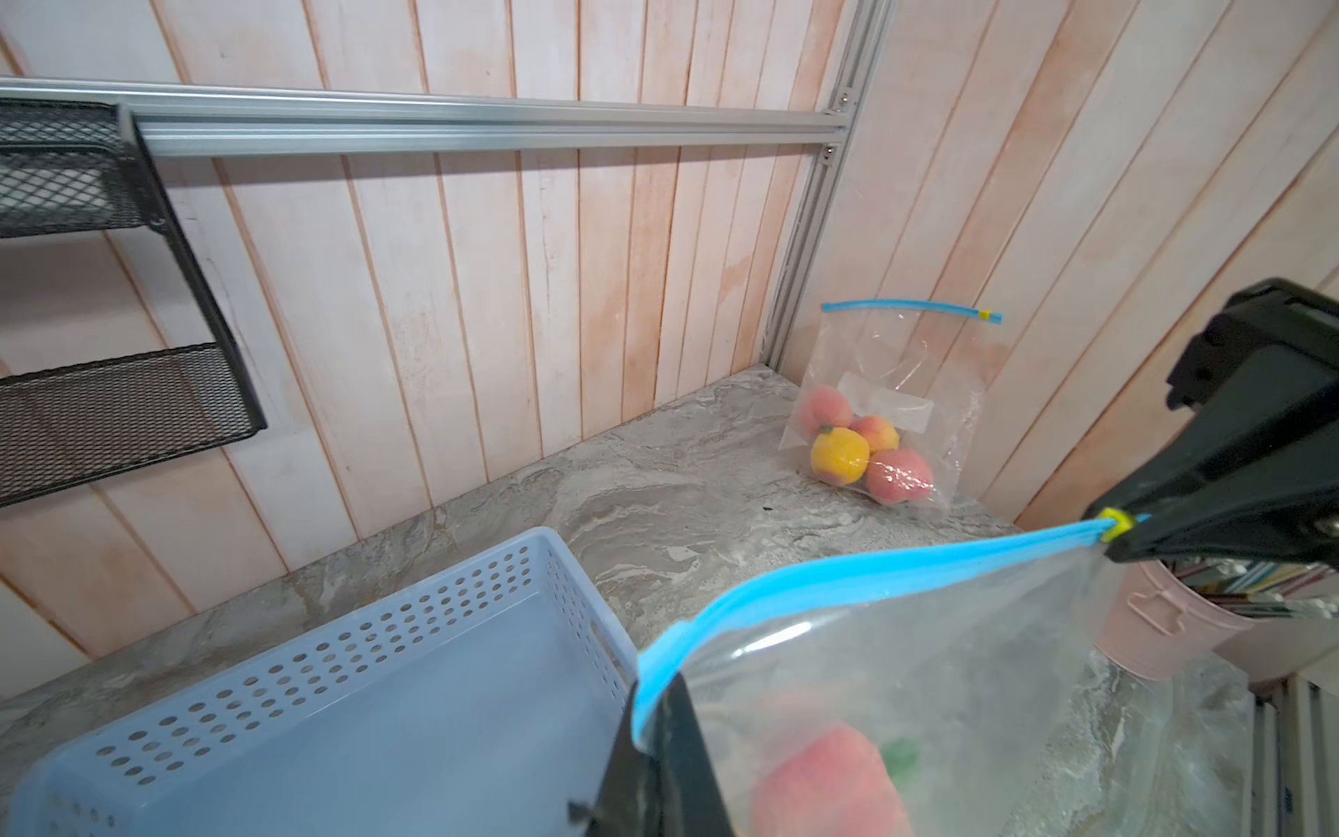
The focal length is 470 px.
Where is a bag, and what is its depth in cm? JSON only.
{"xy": [881, 425], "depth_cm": 62.6}
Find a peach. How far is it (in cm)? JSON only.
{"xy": [899, 478], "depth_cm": 58.4}
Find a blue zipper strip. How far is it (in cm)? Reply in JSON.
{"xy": [858, 303], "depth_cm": 72.7}
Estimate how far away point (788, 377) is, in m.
0.860
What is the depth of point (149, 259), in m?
0.296
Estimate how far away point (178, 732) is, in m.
0.312
